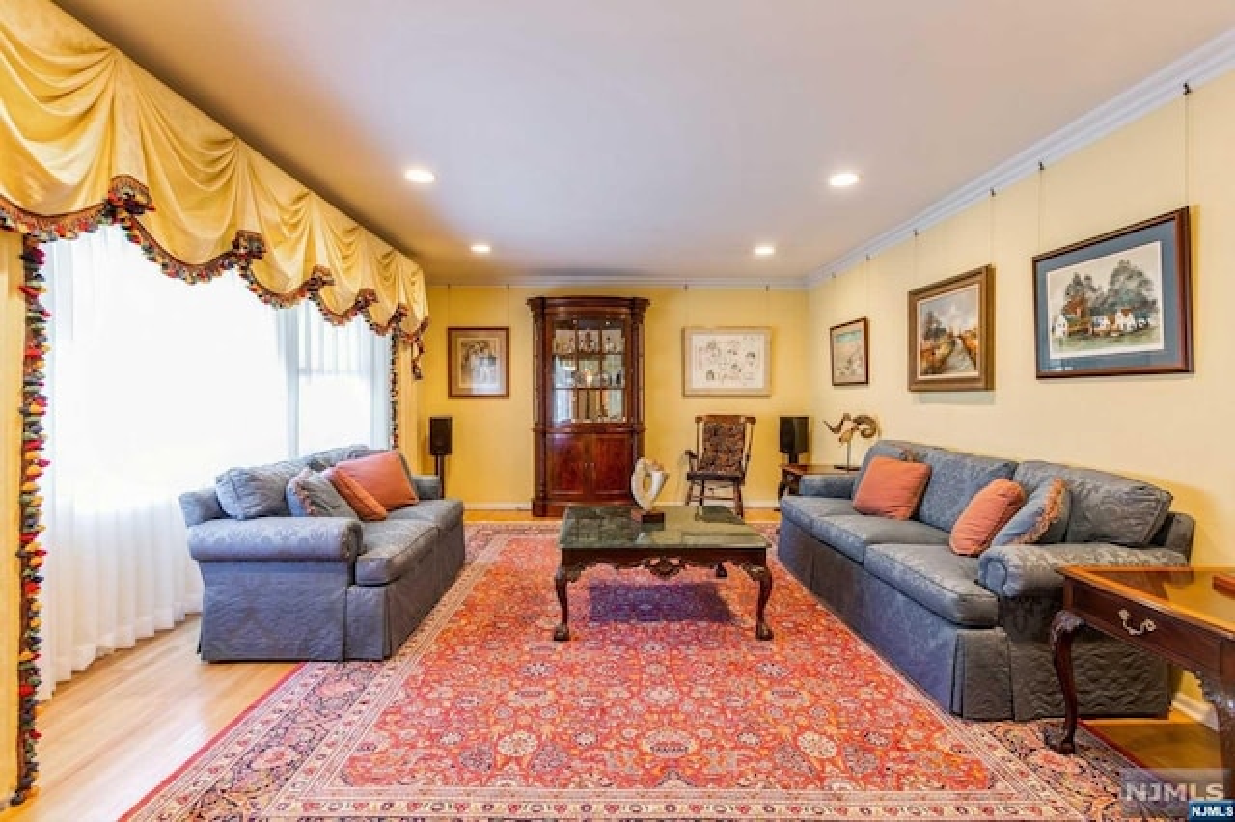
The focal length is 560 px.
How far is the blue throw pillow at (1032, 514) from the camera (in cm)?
238.3
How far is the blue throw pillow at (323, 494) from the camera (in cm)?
290.0
